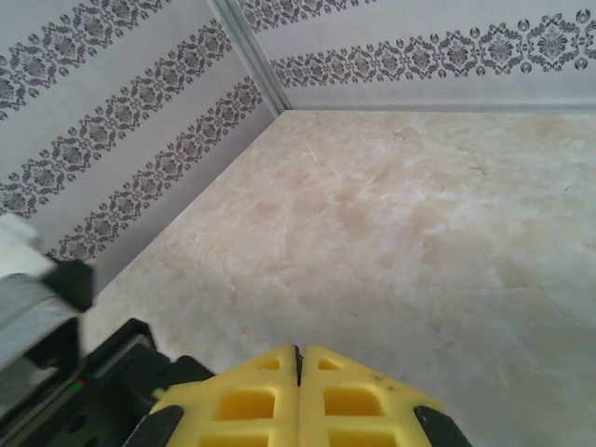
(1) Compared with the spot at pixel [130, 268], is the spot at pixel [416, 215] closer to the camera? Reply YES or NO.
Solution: YES
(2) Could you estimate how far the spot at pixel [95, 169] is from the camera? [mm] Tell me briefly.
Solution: Depth: 678 millimeters.
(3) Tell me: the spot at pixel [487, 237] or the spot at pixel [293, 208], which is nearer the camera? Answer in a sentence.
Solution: The spot at pixel [487, 237] is in front.
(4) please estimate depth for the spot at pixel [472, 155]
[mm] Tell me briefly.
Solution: Approximately 476 millimeters.
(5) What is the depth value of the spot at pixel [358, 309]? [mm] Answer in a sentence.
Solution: Its depth is about 399 millimeters.
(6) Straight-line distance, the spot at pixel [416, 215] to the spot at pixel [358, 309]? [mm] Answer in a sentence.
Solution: My estimate is 142 millimeters.
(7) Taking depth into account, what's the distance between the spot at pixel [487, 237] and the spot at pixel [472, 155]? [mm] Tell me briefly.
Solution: ~141 millimeters
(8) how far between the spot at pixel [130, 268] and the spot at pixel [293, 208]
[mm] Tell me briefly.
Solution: Just about 348 millimeters.
